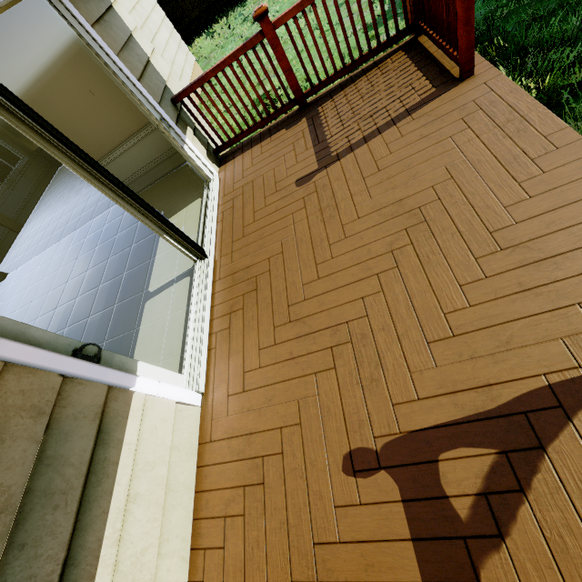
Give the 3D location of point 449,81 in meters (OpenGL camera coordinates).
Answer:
(1.43, 1.89, -2.62)

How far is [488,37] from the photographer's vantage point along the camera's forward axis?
3.16 m

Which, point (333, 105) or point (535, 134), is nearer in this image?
point (535, 134)

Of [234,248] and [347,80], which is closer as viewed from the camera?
[234,248]

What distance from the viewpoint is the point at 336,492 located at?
155 centimetres

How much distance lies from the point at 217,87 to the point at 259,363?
7.20m

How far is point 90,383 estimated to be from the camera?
5.24ft

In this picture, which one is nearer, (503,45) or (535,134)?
(535,134)

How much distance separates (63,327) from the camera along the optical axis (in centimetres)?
400

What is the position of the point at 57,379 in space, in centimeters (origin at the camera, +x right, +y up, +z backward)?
(-117, -45, -146)

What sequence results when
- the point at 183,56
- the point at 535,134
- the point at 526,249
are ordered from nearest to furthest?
1. the point at 526,249
2. the point at 535,134
3. the point at 183,56

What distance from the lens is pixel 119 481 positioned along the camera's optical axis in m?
1.56

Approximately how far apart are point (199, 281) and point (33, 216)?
832 cm

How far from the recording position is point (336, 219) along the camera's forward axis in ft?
8.15

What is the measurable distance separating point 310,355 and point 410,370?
2.12 feet

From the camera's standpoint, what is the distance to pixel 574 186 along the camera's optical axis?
1.70 meters

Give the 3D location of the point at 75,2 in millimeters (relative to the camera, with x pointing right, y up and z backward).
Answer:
(-1898, 2537, -2557)

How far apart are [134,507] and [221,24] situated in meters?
12.9

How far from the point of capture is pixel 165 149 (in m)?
4.47

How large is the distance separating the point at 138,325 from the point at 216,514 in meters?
2.07

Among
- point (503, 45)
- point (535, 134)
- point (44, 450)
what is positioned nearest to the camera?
point (44, 450)

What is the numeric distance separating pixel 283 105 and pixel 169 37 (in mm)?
5394

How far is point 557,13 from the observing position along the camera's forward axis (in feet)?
9.19
